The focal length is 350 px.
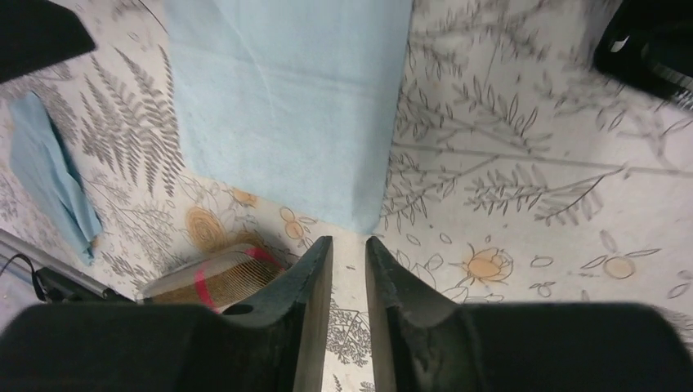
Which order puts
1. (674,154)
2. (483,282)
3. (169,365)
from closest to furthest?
(169,365)
(674,154)
(483,282)

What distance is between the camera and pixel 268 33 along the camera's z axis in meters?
0.165

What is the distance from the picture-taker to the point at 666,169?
0.375 ft

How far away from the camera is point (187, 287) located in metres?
0.210

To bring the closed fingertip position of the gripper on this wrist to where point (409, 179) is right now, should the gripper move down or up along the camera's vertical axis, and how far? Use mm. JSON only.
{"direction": "up", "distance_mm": 28}

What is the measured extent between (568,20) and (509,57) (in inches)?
0.77

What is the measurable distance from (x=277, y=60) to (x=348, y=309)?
0.141m

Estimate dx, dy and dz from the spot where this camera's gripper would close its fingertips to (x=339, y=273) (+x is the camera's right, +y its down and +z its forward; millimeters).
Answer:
(-5, 23, 50)

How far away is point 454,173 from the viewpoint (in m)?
0.148

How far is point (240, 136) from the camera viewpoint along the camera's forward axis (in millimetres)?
197

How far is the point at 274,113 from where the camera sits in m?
0.180

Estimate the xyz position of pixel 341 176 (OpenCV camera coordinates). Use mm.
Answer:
(-4, -12, 175)

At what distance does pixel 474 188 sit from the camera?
14.6 cm

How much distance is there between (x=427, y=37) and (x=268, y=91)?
0.272 ft

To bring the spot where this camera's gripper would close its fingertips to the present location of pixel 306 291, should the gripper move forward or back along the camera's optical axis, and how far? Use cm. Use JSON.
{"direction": "back", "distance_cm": 6.1}

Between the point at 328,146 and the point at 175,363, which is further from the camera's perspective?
the point at 328,146

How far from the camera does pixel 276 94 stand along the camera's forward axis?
175 mm

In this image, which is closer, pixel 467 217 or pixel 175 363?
pixel 175 363

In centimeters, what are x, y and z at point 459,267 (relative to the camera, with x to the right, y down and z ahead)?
(5.0, 3.1, 16.2)

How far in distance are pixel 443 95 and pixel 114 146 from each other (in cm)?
24.5

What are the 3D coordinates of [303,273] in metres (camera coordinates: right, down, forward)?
(-0.013, 0.021, 0.101)

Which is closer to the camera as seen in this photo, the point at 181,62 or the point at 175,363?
the point at 175,363

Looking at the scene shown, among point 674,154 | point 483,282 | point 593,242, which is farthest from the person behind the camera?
point 483,282

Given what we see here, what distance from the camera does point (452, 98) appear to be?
0.451ft

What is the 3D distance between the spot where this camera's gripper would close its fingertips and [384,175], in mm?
37

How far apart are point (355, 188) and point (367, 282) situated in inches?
1.88

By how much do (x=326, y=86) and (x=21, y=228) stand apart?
46.8cm
